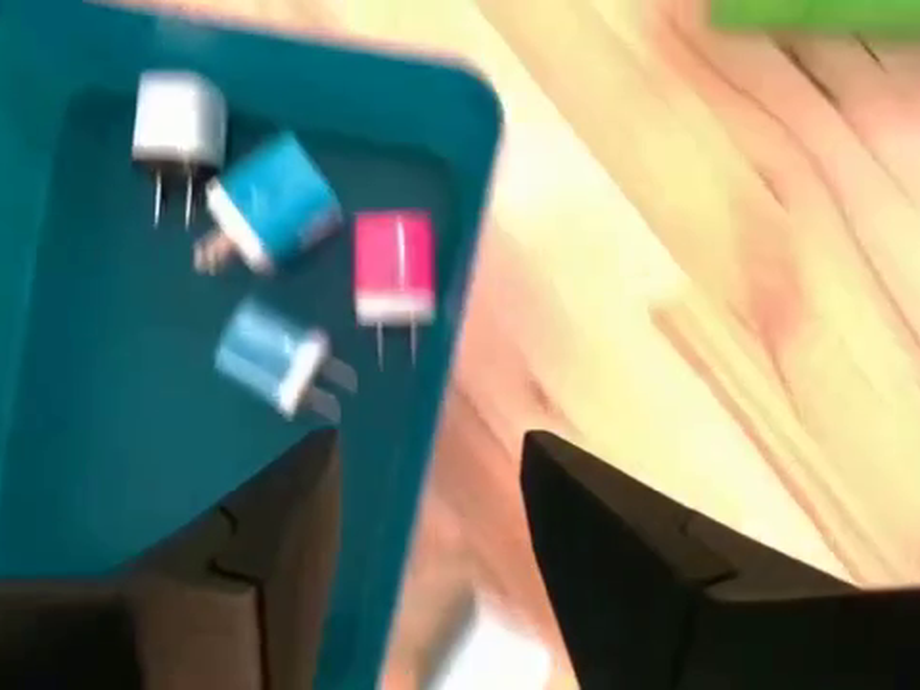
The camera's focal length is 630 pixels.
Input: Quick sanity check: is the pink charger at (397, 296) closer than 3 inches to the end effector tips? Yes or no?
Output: no
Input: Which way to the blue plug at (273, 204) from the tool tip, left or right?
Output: I'd say left.
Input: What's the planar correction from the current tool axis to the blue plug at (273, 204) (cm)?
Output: Shift 5 centimetres left and 3 centimetres up.
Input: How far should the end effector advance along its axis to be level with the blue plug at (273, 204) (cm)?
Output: The blue plug at (273, 204) is 13 centimetres ahead.
